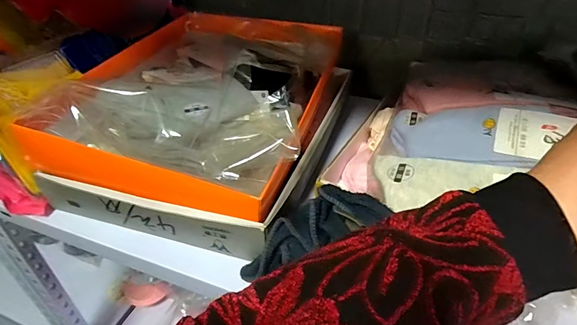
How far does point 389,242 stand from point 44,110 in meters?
0.34

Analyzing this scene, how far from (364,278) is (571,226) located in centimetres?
11.0

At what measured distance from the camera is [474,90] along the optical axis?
40.3 cm

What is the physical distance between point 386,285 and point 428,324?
0.03 meters

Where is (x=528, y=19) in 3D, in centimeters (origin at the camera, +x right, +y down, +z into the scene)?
(33.3, -19.7, 54.5)

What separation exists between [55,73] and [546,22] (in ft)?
2.11

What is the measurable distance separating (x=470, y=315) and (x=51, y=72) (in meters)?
0.49

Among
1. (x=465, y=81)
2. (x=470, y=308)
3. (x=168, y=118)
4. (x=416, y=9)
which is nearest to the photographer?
(x=470, y=308)

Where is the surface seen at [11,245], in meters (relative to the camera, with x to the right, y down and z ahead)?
(-0.361, 0.108, 0.487)

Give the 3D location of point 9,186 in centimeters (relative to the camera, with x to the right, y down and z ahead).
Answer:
(-29.4, 2.5, 39.8)

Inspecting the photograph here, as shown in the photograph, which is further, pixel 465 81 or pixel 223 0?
pixel 223 0

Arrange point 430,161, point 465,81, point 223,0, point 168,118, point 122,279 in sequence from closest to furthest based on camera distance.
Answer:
point 430,161, point 168,118, point 465,81, point 223,0, point 122,279

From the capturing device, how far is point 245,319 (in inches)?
7.87

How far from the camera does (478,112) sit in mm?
370

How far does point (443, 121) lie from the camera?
37.5cm

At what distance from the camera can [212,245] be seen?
1.152ft

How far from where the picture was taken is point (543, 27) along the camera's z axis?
53.9 cm

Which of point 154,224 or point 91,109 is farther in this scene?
point 91,109

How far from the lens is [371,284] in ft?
0.66

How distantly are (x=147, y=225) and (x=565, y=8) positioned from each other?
1.927ft

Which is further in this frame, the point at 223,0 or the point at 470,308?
the point at 223,0

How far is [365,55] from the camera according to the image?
2.212ft

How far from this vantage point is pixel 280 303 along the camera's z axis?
0.20 meters
